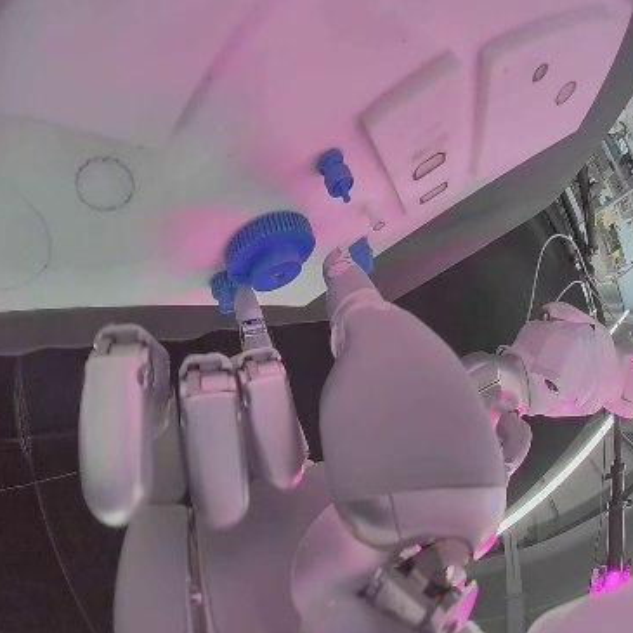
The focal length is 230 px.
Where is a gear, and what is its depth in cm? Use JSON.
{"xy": [269, 248], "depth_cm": 13.3}
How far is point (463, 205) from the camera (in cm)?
22.1
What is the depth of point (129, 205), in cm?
7.5
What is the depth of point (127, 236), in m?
0.09
